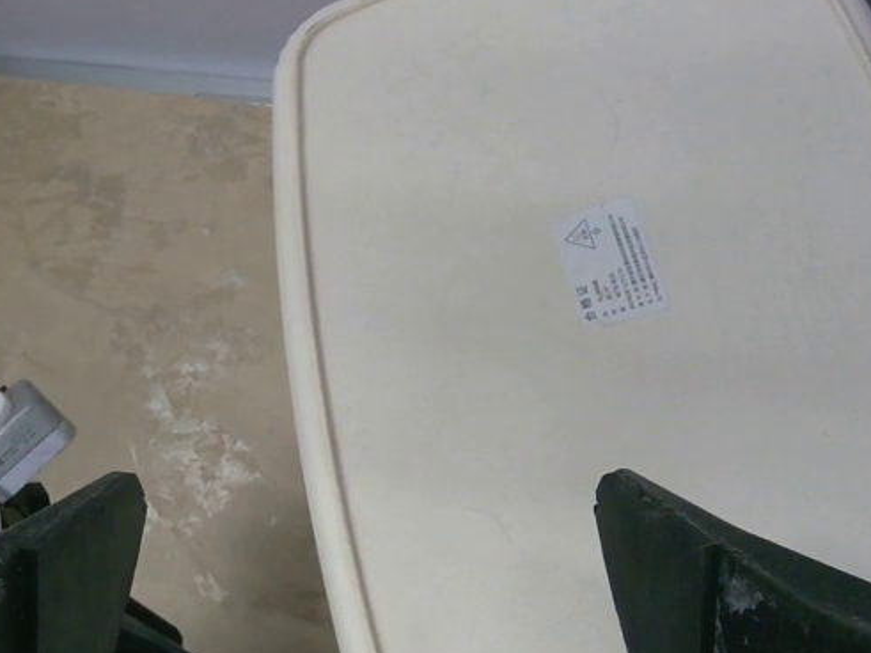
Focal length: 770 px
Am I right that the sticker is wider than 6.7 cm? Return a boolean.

False

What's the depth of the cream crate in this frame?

26.4 cm.

